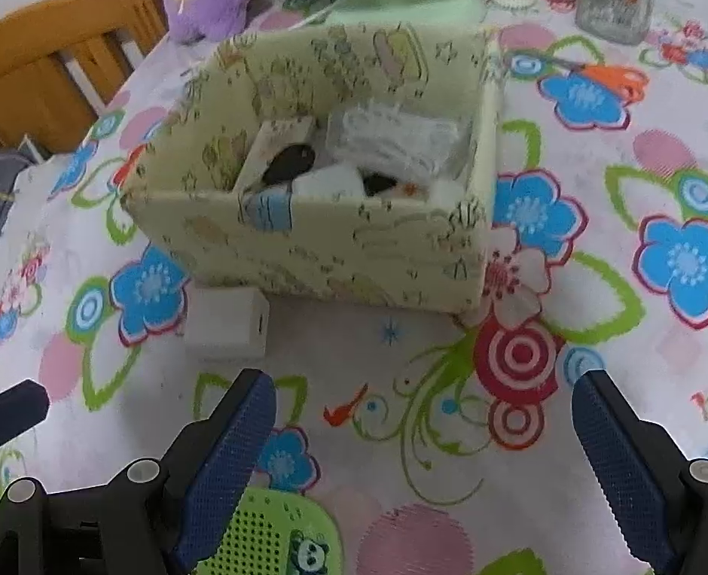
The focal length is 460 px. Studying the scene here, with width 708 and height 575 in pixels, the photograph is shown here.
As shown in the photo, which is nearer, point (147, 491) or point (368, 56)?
point (147, 491)

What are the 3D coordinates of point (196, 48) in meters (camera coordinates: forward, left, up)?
(0.508, 0.209, 0.294)

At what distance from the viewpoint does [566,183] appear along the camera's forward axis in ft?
0.953

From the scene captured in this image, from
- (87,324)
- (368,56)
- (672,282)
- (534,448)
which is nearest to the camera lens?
(534,448)

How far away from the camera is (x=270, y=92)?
33.1 cm

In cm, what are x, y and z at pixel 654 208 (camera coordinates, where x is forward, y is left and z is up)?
(26.5, -20.4, 5.2)

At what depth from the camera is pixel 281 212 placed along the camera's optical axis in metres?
0.203

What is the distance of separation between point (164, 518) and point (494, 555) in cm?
18.5

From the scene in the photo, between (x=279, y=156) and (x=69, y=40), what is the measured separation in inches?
24.70

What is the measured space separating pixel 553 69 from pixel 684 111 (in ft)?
0.411

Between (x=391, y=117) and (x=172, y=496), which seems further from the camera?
(x=391, y=117)

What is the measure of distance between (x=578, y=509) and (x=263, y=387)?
0.179m

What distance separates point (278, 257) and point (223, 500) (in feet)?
0.543

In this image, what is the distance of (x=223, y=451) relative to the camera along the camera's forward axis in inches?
3.51

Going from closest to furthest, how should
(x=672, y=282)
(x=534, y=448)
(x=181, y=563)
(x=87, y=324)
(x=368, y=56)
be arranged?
(x=181, y=563), (x=534, y=448), (x=672, y=282), (x=368, y=56), (x=87, y=324)

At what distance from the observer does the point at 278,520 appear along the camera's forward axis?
0.221 metres

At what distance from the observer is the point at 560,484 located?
0.204 meters

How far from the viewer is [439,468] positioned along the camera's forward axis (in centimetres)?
22.5

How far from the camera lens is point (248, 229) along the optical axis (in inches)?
8.63

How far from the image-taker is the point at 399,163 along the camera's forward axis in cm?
27.5

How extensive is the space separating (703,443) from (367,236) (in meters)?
0.212

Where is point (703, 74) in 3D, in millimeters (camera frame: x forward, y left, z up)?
(318, -331, 205)

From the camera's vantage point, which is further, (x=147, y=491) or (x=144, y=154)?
(x=144, y=154)
